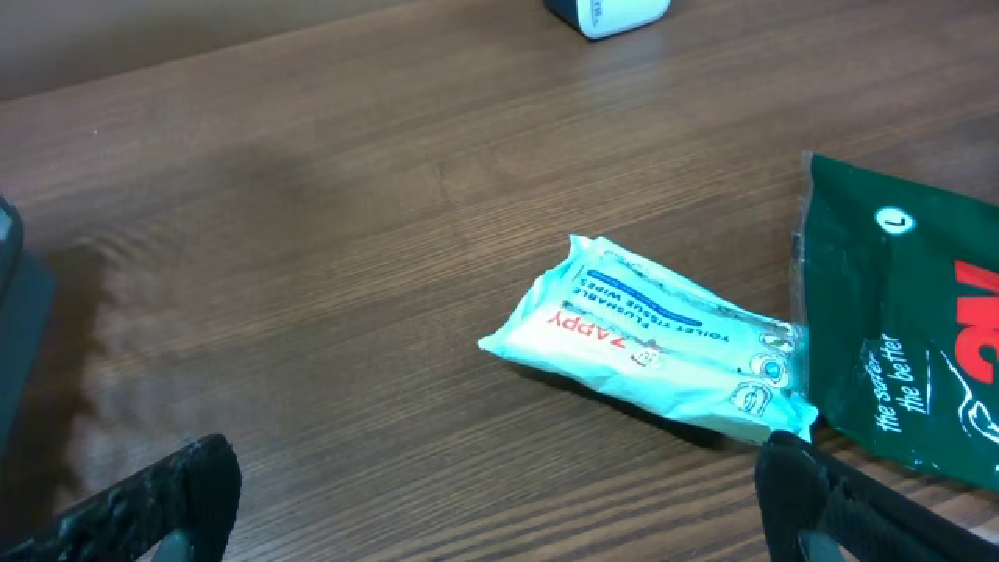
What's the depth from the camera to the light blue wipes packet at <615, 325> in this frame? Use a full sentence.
From the viewpoint of this photo, the light blue wipes packet at <615, 325> is 19.4 cm away.
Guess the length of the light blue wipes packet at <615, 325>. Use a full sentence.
Lengthwise, the light blue wipes packet at <615, 325> comes in at around 10.3 cm.
